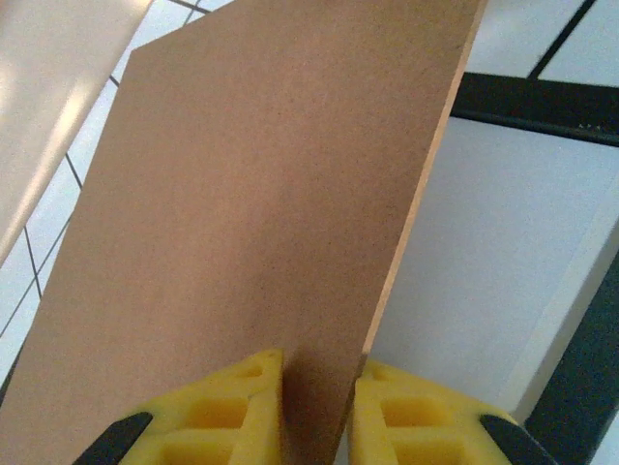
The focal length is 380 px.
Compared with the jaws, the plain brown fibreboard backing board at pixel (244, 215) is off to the left.
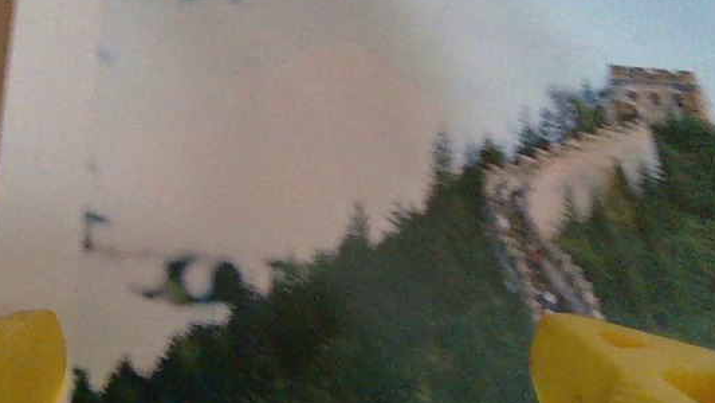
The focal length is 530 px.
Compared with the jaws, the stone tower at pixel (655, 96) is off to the right.
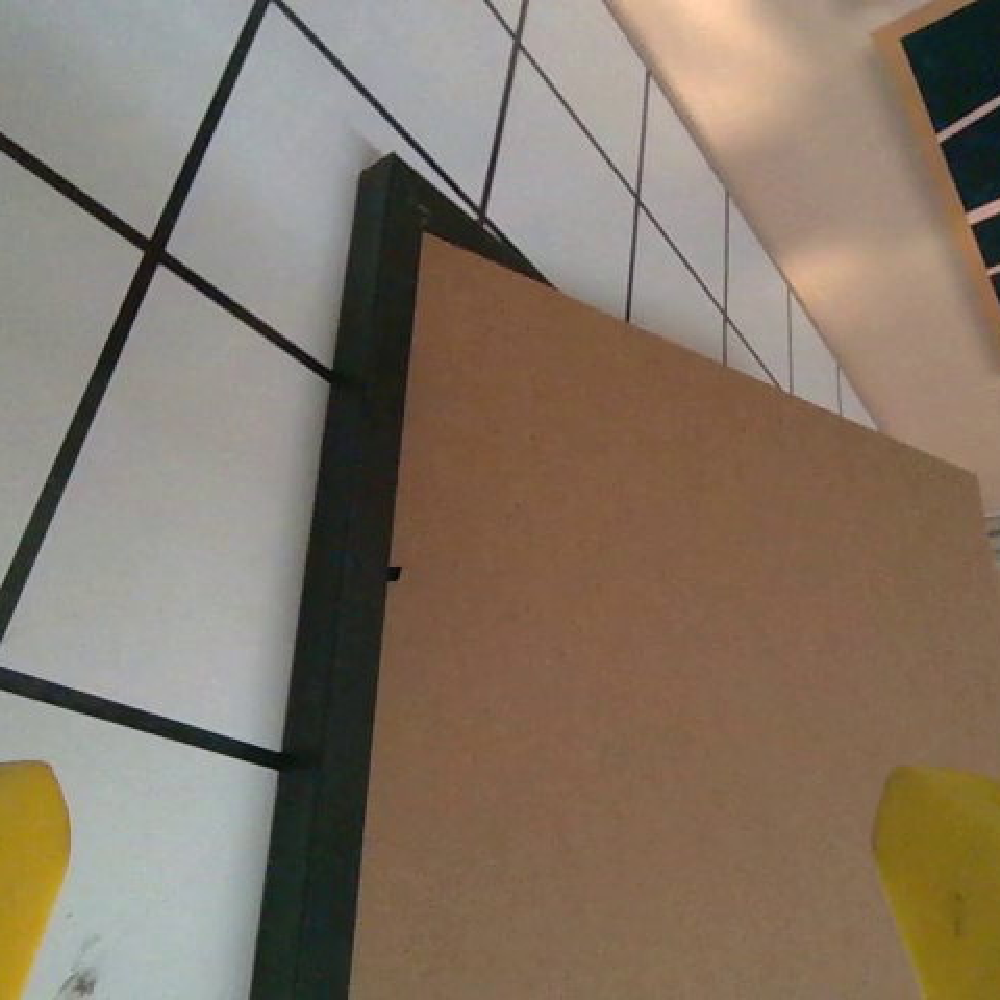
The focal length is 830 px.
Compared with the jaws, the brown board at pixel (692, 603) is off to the right.
